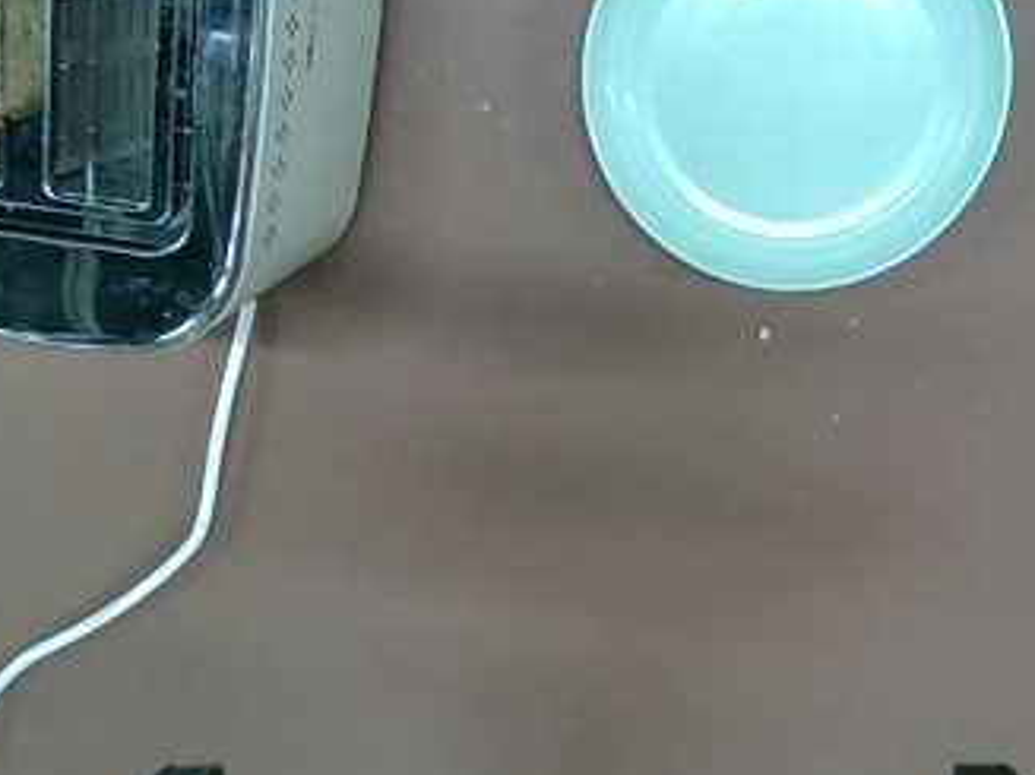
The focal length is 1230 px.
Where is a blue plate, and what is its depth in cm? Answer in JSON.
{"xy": [799, 45], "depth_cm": 58.2}
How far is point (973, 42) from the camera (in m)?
0.571
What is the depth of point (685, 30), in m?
0.579
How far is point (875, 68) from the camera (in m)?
0.583
